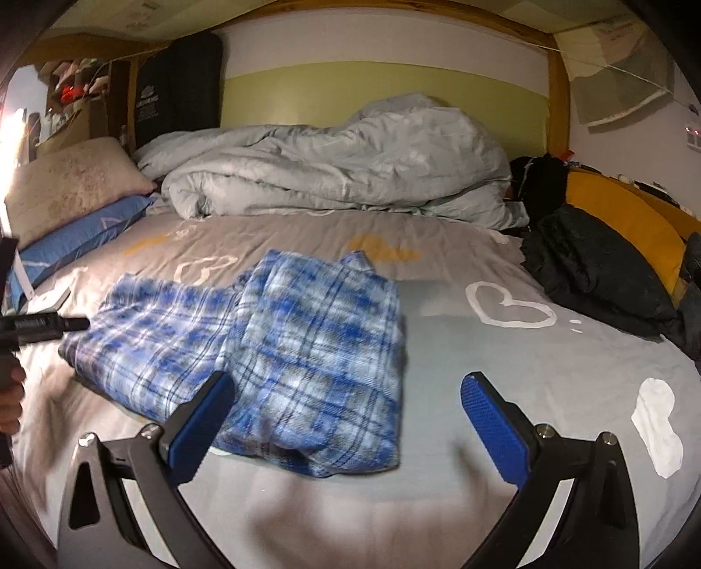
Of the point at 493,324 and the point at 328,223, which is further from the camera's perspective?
the point at 328,223

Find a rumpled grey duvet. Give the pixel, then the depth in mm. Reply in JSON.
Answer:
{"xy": [342, 171], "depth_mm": 645}

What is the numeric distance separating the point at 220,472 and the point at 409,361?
190mm

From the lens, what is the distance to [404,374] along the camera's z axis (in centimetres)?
23.0

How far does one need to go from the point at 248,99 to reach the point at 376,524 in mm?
1281

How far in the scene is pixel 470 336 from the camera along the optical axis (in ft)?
0.894

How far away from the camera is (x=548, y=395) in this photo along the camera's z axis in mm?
185

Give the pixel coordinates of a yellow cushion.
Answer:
(622, 210)

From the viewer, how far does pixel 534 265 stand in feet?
1.141

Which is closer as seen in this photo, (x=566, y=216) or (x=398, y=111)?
(x=566, y=216)

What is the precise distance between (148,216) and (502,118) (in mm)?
1461

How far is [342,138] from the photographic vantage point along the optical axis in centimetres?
67.3

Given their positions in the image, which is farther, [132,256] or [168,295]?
[132,256]

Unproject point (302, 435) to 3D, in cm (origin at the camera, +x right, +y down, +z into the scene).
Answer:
(-2.6, 7.9, 13.6)

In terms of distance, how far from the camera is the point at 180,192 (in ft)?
2.173

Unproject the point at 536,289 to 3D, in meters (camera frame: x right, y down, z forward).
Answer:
(0.293, -0.010, 0.343)

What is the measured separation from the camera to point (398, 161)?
619mm

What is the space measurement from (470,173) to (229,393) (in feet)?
2.304

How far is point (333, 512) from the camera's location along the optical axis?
0.127m
